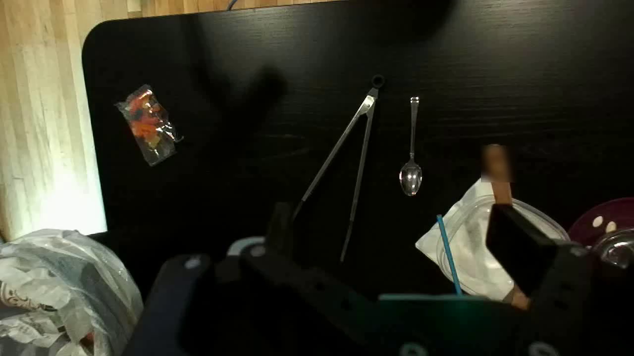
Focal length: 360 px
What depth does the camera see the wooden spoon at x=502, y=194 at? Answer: 49.1 cm
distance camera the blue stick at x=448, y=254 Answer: 53.9 cm
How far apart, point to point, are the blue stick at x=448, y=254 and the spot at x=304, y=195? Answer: 26.7 cm
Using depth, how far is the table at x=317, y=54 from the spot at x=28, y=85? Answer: 180.8 cm
